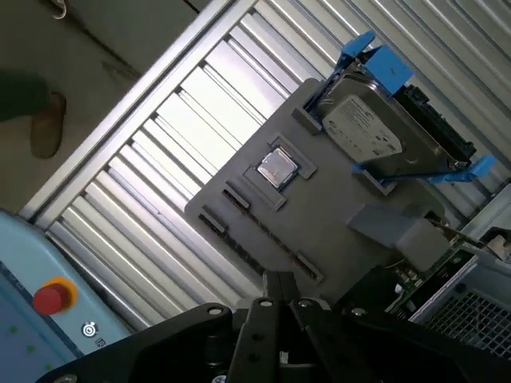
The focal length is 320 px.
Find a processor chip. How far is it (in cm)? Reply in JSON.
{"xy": [277, 167], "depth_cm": 33.4}
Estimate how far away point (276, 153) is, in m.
0.333
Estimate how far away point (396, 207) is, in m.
0.351
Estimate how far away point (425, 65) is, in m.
0.347
